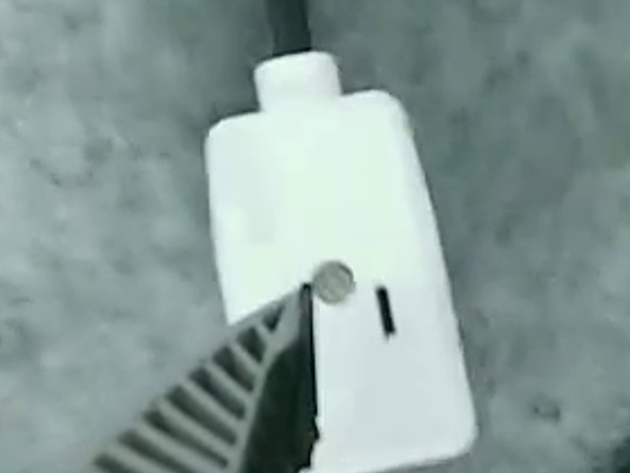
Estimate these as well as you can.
**Taking 7.5 cm as the threshold, is the white block at (x=336, y=251) beyond it from the camera?
A) No
B) Yes**
B) Yes

**The spot at (x=284, y=314) — depth?
A) 24.8 cm
B) 11.8 cm**
B) 11.8 cm

**What's the depth to the spot at (x=280, y=210)?
A) 7.1 cm
B) 13.9 cm**
B) 13.9 cm

